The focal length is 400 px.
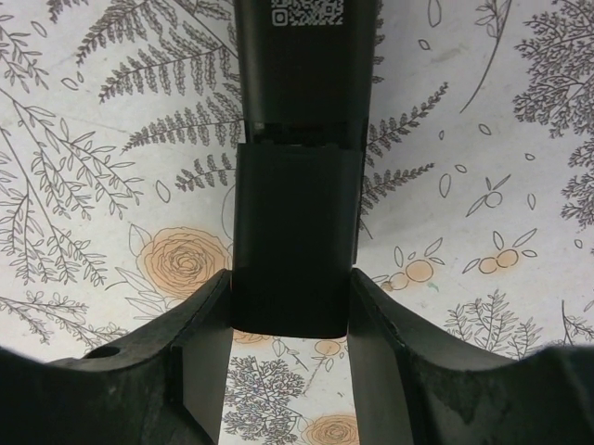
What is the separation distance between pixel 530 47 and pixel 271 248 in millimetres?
102

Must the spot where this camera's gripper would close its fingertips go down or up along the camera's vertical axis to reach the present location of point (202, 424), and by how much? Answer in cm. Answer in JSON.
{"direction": "down", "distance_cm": 2.7}

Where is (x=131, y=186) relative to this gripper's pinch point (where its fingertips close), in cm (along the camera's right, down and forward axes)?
(-5.9, -3.3, 0.1)

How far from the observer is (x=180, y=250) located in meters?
0.166

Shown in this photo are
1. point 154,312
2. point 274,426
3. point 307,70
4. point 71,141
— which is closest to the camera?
point 307,70

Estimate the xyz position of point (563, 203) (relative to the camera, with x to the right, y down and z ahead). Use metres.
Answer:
(0.103, -0.007, 0.156)

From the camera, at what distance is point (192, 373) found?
83 mm

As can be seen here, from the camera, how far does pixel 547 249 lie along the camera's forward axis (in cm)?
16.8

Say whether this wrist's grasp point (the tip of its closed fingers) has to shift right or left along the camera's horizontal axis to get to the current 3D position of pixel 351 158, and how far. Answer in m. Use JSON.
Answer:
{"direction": "right", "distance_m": 0.019}

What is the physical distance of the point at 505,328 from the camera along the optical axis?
19.3 centimetres

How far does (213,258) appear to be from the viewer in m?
0.168

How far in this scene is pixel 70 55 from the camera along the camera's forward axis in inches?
4.91

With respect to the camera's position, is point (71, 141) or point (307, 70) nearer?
point (307, 70)

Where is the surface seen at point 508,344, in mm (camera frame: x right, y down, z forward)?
(105, 61, 199)

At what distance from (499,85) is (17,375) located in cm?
14.5

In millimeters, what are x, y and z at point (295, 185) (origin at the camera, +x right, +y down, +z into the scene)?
(-1, -11, 122)

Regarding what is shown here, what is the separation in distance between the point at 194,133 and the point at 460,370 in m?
0.119

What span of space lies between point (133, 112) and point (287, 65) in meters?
0.058

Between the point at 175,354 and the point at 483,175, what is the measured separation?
125mm

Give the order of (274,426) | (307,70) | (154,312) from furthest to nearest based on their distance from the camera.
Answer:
(274,426) → (154,312) → (307,70)

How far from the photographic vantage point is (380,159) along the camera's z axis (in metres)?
0.145

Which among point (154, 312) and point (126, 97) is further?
point (154, 312)

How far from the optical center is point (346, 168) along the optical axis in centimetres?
12.2

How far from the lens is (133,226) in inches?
6.26

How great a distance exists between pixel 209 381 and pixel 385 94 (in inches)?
4.02

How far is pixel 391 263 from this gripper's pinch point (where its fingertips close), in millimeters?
48

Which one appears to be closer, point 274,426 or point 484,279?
point 484,279
